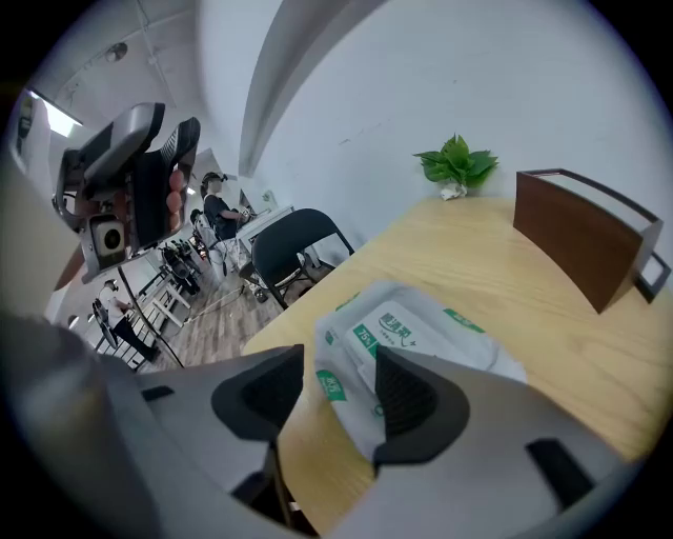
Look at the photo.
What margin of depth does the surface at [402, 254] have over the pack @ [420, 333]? Measure in m. Format: JSON
Answer: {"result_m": 0.153}
What margin of depth does the surface at [291, 286] have over the surface at [325, 219]? Measure in m. Format: JSON
Answer: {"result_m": 0.848}
What margin of depth does the surface at [391, 212] have over the surface at [280, 316]? Measure in m. Format: JSON
Answer: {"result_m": 0.361}
What margin of depth does the surface at [354, 130] have over the surface at [301, 308]? Measure in m. Format: JSON
Answer: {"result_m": 0.229}
